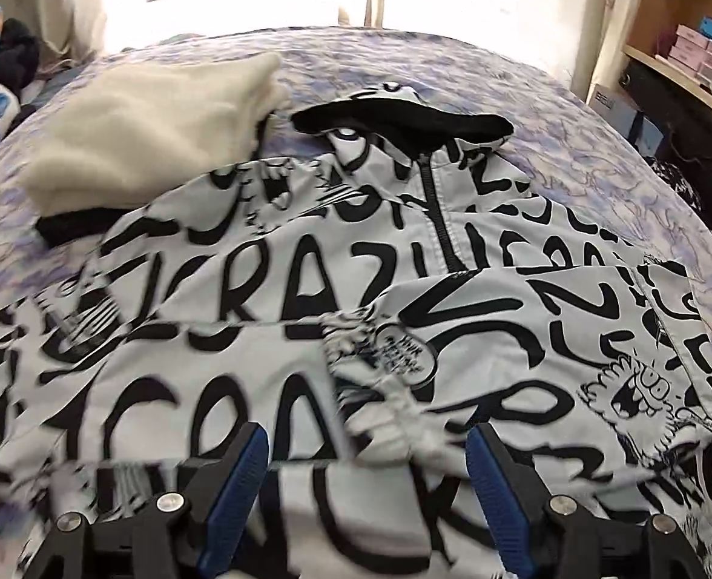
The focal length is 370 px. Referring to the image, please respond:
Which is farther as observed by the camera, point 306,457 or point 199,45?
point 199,45

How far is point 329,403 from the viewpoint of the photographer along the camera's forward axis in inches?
9.17

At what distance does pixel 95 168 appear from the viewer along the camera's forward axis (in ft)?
1.00

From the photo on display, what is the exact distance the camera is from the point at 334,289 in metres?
0.30

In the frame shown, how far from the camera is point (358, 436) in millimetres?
197

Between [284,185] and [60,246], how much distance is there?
0.883 ft

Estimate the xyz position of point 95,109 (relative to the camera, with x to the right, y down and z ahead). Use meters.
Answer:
(-0.303, -0.223, 0.323)

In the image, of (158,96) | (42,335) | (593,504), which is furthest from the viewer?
(158,96)

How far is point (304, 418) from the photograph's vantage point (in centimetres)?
22.3

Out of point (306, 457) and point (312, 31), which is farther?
point (312, 31)

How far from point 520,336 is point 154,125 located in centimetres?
40.7

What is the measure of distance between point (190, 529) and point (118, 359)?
0.683 ft

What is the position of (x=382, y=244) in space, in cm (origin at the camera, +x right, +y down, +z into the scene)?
(2.4, -4.1, 34.1)

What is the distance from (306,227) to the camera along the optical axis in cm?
32.5

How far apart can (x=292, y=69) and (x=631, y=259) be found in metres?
0.66

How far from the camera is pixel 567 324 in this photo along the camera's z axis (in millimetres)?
276

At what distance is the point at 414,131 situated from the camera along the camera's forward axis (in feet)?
1.40
